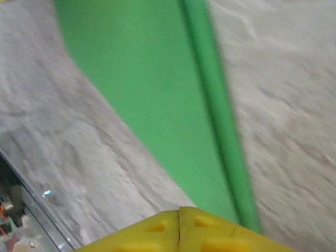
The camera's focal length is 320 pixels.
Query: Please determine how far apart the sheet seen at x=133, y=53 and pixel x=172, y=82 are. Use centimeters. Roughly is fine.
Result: 2 centimeters
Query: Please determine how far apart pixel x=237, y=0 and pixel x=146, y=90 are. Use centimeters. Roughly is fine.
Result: 5 centimeters
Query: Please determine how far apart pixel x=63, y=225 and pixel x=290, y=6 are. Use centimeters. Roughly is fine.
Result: 25 centimeters
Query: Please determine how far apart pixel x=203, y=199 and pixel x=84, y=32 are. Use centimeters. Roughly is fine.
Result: 9 centimeters
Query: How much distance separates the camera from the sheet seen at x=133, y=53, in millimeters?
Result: 126 millimeters
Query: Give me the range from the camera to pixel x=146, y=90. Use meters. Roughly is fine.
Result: 0.13 meters
